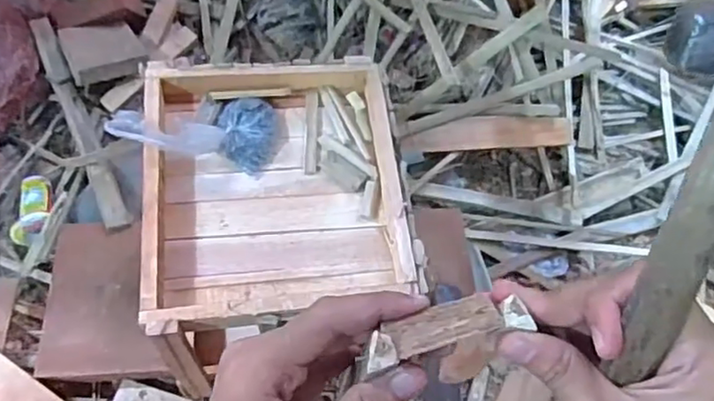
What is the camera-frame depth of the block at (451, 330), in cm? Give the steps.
Opposite edges: (366, 352), (527, 308)
Physical size across the view ≈ 6.9 cm
Apparent size = √((527 − 366)² + (352 − 308)²) = 167 px
Focal length ≈ 620 px
Distance = focal length × physical size ÷ apparent size = 620 × 6.9 ÷ 167 = 25.6 cm
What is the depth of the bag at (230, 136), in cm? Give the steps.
Opposite edges: (114, 113), (272, 158)
Physical size across the view ≈ 15.6 cm
Apparent size = √((272 − 114)² + (158 − 113)²) = 164 px
Distance = focal length × physical size ÷ apparent size = 620 × 15.6 ÷ 164 = 59.0 cm
